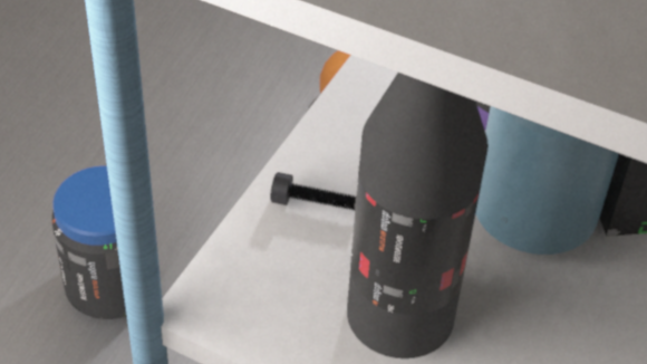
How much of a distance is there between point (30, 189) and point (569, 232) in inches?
22.78

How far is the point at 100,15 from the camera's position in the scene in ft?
1.624

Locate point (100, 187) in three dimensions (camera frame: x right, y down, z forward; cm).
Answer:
(-17.8, 0.4, 95.6)

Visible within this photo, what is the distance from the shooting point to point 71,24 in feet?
4.136

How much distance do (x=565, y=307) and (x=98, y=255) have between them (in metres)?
0.399

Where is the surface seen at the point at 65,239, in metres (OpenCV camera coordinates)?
(-0.203, 0.045, 0.941)

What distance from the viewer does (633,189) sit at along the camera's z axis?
69.2 cm

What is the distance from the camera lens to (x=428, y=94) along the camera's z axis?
1.749 ft

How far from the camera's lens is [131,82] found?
526 millimetres

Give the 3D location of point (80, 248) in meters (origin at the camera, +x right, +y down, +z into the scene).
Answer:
(-0.189, 0.052, 0.936)

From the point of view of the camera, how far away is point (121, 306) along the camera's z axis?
0.989m

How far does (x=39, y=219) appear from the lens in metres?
1.076

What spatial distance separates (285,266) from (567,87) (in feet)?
1.002

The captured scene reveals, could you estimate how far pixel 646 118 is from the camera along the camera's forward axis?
1.355 ft

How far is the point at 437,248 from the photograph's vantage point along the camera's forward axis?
590 mm
